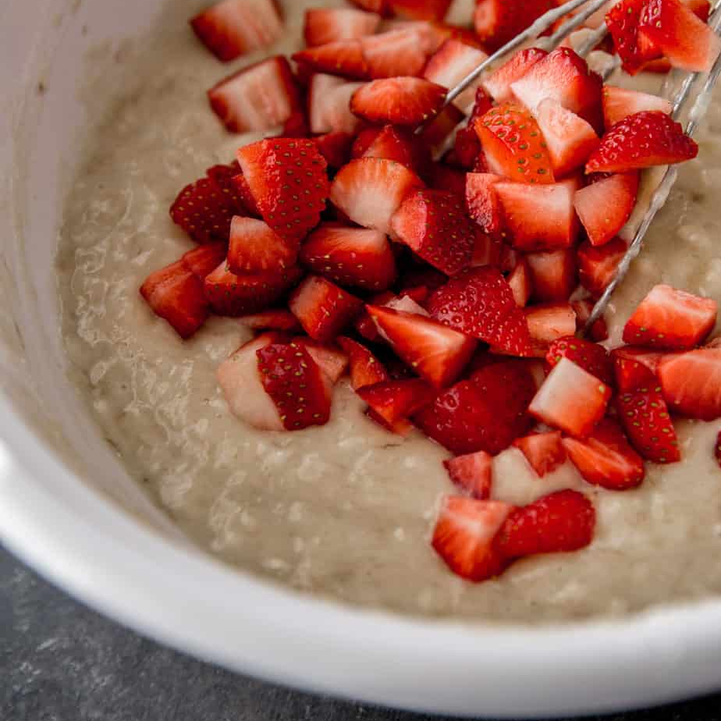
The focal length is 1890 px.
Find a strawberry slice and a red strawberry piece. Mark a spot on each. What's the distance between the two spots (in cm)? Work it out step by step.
Strawberry slice: at (643, 143), depth ~ 42.0 cm
Red strawberry piece: at (480, 410), depth ~ 41.1 cm
Gap in the image plane ~ 6.9 cm
Depth gap = 42.0 - 41.1 = 0.9 cm
Total distance = sqrt(gap in the image plane**2 + depth gap**2) = sqrt(6.9**2 + 0.9**2) = 7.0 cm
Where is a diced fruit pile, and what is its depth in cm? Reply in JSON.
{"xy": [466, 244], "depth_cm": 42.9}
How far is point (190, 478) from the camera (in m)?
0.410
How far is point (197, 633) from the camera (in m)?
0.339
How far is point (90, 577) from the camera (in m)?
0.344
